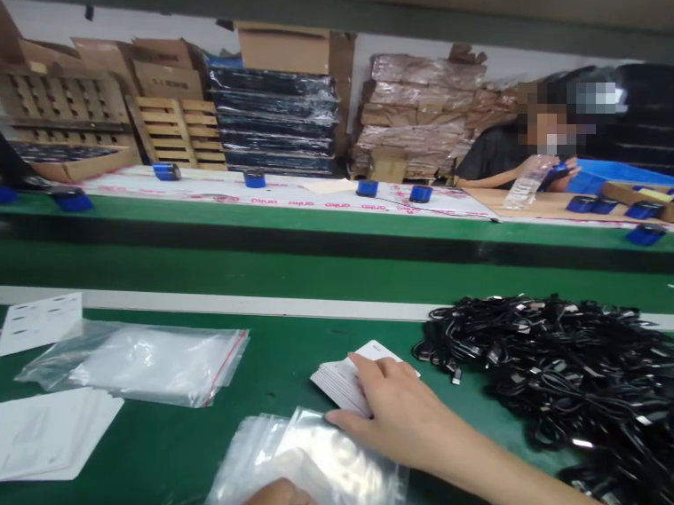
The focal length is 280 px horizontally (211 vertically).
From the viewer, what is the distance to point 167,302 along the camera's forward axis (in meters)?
0.392

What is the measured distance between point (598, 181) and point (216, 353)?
1642mm

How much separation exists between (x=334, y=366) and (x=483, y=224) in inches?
26.07

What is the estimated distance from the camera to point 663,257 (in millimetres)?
658

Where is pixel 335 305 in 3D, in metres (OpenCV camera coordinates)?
(-0.001, 0.103, 0.400)

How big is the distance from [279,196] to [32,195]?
0.533 metres

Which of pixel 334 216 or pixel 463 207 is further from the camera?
pixel 463 207

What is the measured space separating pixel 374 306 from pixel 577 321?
0.839ft

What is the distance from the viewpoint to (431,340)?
0.333 meters

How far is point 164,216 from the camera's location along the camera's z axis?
69.7 centimetres

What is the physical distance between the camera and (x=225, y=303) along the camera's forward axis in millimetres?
397

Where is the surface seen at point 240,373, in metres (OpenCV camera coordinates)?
(-0.106, 0.178, 0.296)

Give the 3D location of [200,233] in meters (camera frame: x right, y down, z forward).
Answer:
(-0.326, -0.057, 0.692)

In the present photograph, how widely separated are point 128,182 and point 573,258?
1.227 m

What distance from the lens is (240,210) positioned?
2.346 feet

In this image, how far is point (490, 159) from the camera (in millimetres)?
1076

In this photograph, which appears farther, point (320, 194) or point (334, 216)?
point (320, 194)

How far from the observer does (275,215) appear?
712 mm

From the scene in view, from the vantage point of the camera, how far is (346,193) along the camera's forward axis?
2.773 feet

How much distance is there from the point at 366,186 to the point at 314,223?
255 millimetres
